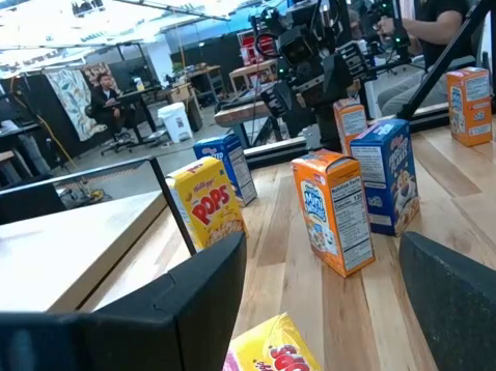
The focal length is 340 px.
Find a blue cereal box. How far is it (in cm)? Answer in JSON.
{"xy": [381, 148], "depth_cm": 35.7}
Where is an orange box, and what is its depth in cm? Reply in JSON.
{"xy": [328, 171], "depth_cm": 31.6}
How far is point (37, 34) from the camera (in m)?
3.868
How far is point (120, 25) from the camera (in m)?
4.129
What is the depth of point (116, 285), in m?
0.465
